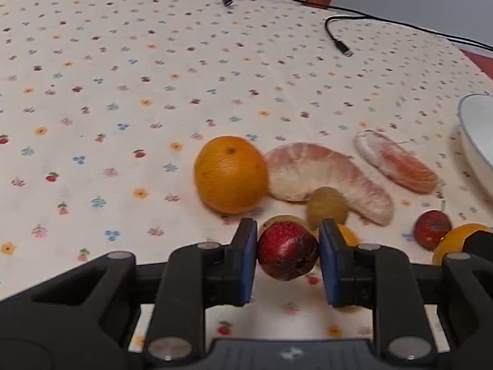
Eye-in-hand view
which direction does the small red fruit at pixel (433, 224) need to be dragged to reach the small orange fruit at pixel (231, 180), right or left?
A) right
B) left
B
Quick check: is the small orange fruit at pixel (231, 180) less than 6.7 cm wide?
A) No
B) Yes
B
